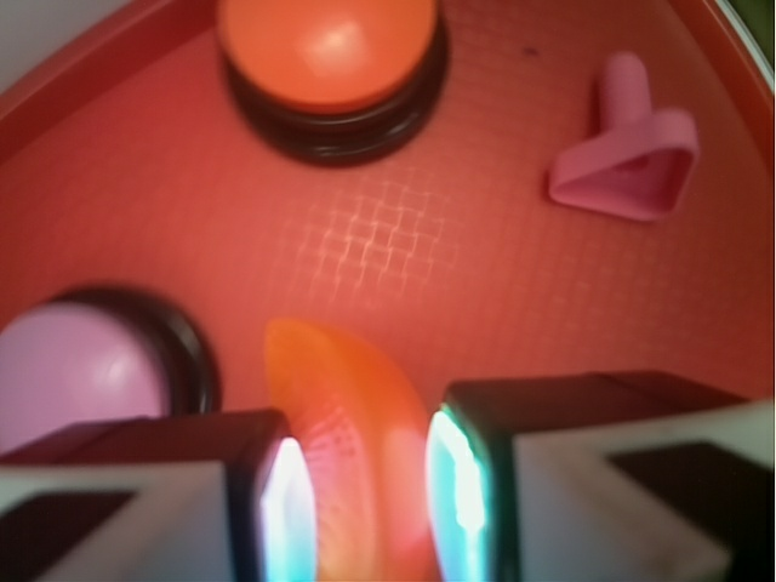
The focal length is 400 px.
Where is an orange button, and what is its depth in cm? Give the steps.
Position in the image: (319, 55)
Opposite edges: (228, 56), (422, 56)
Size in the image = 422 - 228 = 194 px
Actual size ~ 6.4 cm
Depth = focal length * actual size / size in the image = 400 * 6.4 / 194 = 13.2 cm
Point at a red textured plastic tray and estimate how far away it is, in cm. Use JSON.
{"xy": [434, 249], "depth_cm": 15.9}
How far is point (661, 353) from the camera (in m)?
0.159
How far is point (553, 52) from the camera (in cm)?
15.9
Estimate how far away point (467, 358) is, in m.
0.159
